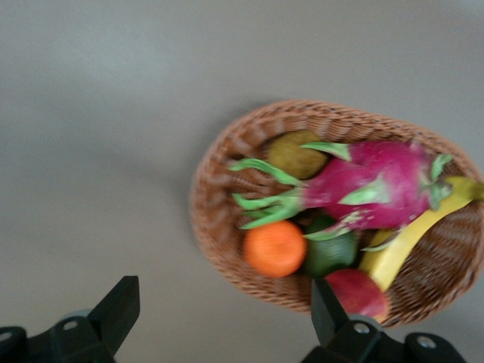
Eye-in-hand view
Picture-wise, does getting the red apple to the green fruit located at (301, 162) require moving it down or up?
Up
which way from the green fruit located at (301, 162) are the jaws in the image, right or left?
Left
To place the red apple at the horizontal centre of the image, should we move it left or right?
Left
